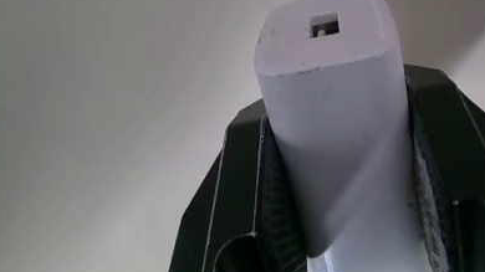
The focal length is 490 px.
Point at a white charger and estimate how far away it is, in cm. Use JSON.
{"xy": [342, 147], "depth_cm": 7.3}
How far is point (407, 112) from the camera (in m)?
0.075
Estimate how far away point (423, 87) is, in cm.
7.6
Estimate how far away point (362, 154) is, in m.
0.073
